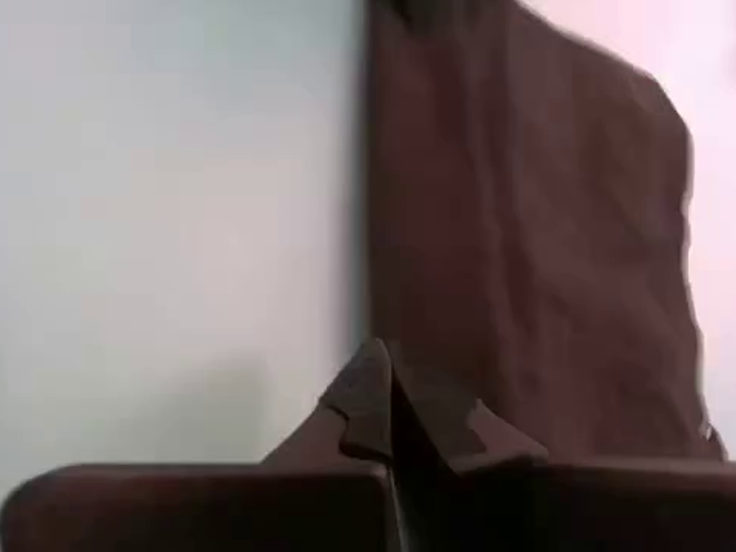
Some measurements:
The distance from the camera to the surface at (x=229, y=373) is 137 millimetres.
Relative to the surface at (x=78, y=131), the surface at (x=538, y=144) is further back by 100 millimetres.
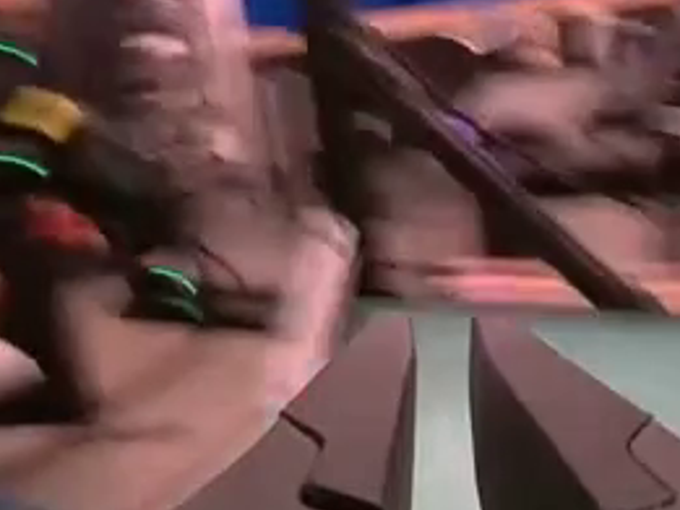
The distance from the camera to the surface at (x=506, y=430) is 87 millimetres.
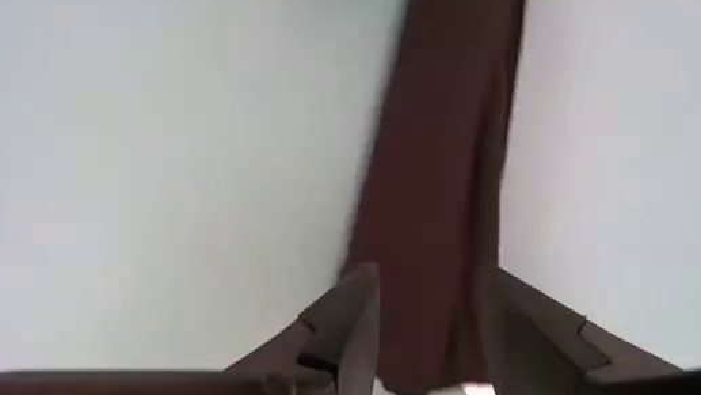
The distance from the camera to the surface at (x=514, y=94) is 175 millimetres.
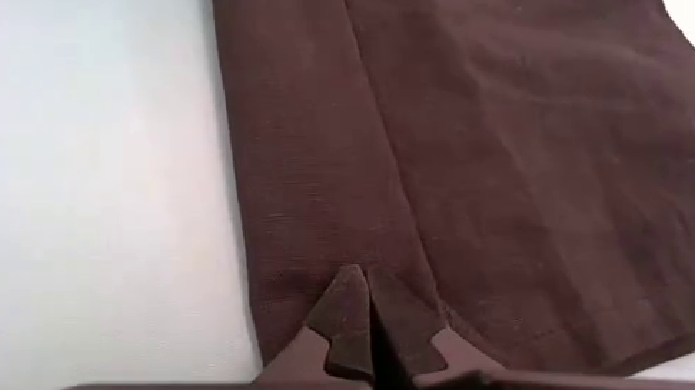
The distance from the camera to the surface at (x=562, y=166) is 164 millimetres.
